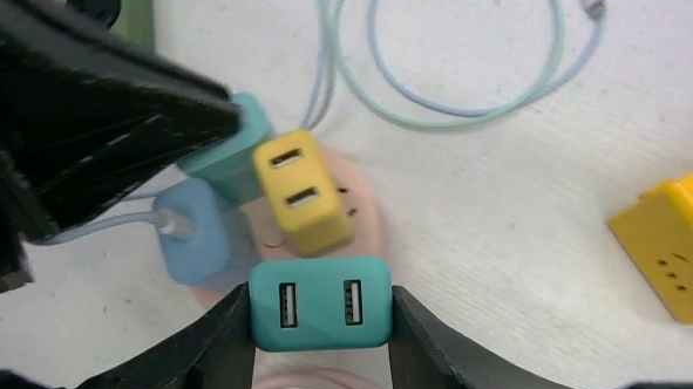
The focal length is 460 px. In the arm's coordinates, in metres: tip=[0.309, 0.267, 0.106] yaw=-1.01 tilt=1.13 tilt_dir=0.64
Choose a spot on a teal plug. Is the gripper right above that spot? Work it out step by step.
Teal plug: pixel (320, 305)
Spot straight below the gripper: (322, 297)
Offset right in the picture ≈ 0.003 m
Offset up in the picture ≈ -0.005 m
Picture right, in the arm's axes = (cos(yaw), sin(yaw)) = (cos(-1.01), sin(-1.01)) = (0.532, -0.847)
Picture up, in the arm's axes = (-sin(yaw), cos(yaw)) = (0.847, 0.532)
Move = offset right × picture right + offset up × picture up = 0.003 × (0.532, -0.847) + (-0.005) × (0.847, 0.532) = (-0.003, -0.005) m
Goal = tip + move = (0.309, 0.267) + (-0.003, -0.005) = (0.306, 0.262) m
Distance to move = √((-0.003)² + (-0.005)²) = 0.006 m
Lined up (within 0.02 m)? 0.006 < 0.02, so yes
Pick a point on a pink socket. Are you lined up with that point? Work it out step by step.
Pink socket: pixel (367, 209)
Spot straight below the gripper: (322, 297)
Offset right in the picture ≈ 0.007 m
Offset up in the picture ≈ 0.057 m
Picture right, in the arm's axes = (cos(yaw), sin(yaw)) = (cos(-1.01), sin(-1.01)) = (0.532, -0.847)
Picture up, in the arm's axes = (-sin(yaw), cos(yaw)) = (0.847, 0.532)
Move = offset right × picture right + offset up × picture up = 0.007 × (0.532, -0.847) + 0.057 × (0.847, 0.532) = (0.052, 0.024) m
Goal = tip + move = (0.309, 0.267) + (0.052, 0.024) = (0.361, 0.291) m
Distance to move = √(0.052² + 0.024²) = 0.057 m
Lined up (within 0.02 m)? 0.057 ≥ 0.02, so no
